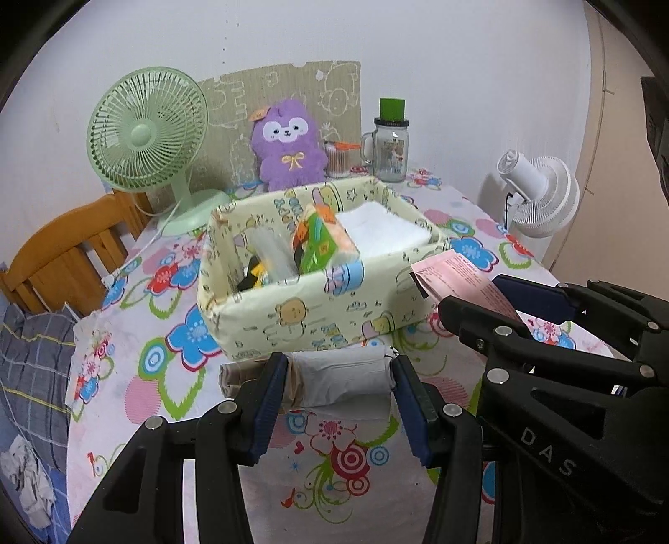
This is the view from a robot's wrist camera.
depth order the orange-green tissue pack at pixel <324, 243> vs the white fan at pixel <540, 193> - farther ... The white fan
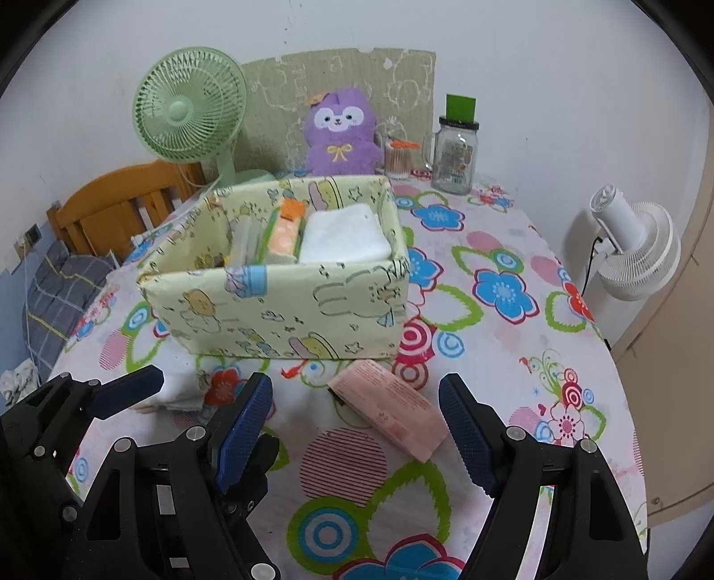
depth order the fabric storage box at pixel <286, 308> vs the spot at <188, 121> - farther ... The spot at <188, 121>
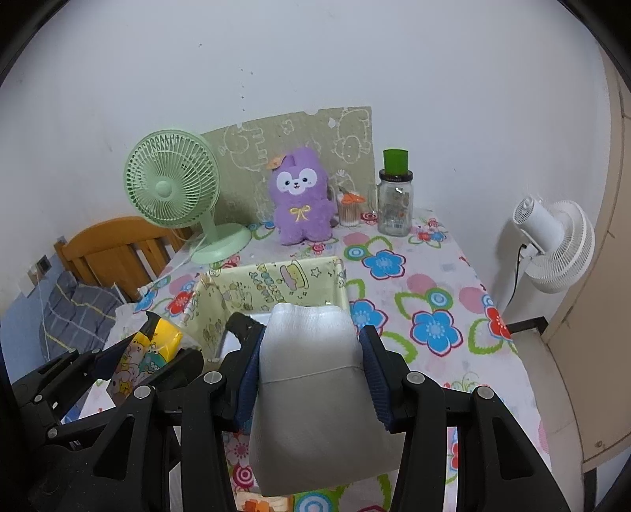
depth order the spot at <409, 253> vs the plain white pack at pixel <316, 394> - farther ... The spot at <409, 253>
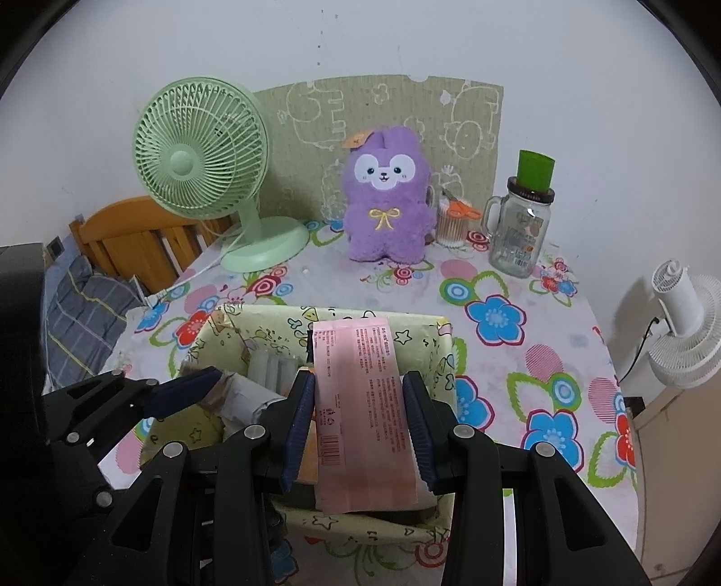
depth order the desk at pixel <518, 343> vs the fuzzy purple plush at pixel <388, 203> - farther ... The fuzzy purple plush
